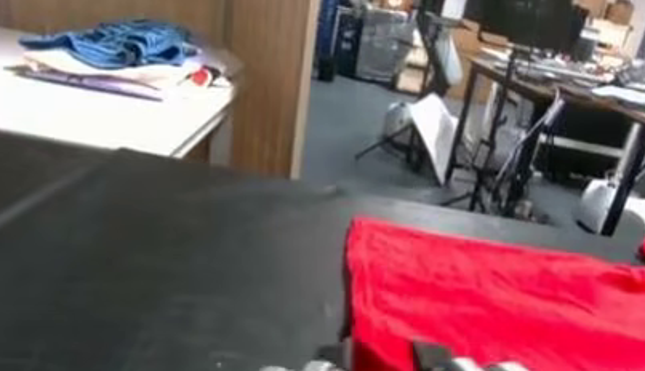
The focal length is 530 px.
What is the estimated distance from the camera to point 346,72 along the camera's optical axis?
247.74 inches

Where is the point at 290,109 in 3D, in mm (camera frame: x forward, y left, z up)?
(971, 55, 135)

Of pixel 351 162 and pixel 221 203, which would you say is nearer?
pixel 221 203

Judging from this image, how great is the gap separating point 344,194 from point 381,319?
8.64 inches

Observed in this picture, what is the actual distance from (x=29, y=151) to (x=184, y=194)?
0.164 m

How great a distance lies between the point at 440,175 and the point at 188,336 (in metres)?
2.921

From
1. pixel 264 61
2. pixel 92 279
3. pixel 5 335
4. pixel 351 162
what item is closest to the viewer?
pixel 5 335

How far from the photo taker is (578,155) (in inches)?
145.00

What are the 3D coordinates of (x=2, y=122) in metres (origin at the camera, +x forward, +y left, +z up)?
(0.595, 0.342, 0.066)

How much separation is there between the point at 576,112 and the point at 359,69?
2928 mm

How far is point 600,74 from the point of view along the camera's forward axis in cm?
320.7

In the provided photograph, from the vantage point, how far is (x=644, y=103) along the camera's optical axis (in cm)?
165.9

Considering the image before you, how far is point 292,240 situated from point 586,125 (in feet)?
12.467

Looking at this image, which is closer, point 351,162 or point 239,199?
point 239,199

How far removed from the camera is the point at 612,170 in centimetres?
363.9

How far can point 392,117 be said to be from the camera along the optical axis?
3.859 m

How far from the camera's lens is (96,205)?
43.3 centimetres

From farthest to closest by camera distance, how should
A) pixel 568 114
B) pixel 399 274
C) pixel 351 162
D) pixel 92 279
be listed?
pixel 568 114 → pixel 351 162 → pixel 399 274 → pixel 92 279

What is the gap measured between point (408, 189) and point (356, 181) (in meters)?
0.305

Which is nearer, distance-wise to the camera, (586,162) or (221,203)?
(221,203)

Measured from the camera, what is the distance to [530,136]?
2.073 metres

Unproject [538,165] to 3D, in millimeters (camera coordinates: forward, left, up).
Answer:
(3775, -1590, 147)

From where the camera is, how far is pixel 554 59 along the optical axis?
353.0 cm
